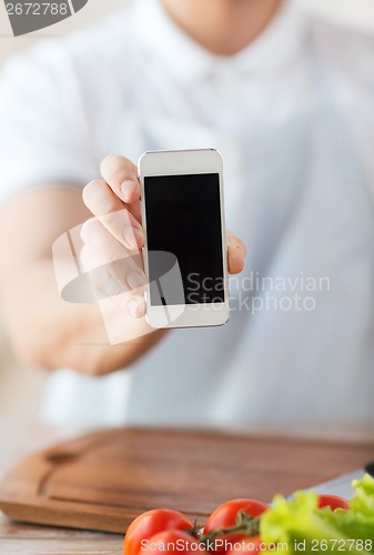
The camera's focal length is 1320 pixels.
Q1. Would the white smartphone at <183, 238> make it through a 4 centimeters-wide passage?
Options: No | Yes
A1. No

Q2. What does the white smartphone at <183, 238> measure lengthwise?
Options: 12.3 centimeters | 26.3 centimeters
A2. 12.3 centimeters

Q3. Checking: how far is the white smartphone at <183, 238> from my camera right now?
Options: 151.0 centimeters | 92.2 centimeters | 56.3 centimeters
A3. 92.2 centimeters

